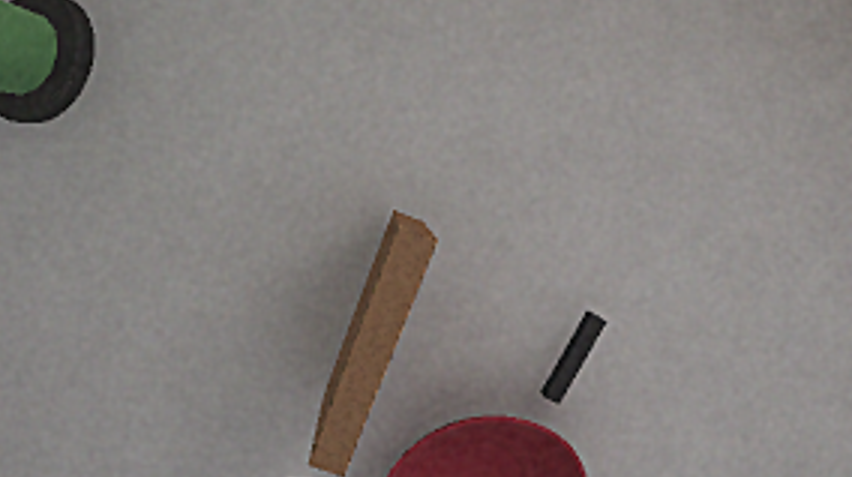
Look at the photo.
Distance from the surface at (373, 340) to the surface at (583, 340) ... 16.0 cm
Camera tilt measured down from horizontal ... 82°
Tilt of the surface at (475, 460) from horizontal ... 0°
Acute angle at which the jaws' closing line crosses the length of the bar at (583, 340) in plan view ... 64°
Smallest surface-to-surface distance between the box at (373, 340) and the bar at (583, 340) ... 11.6 cm
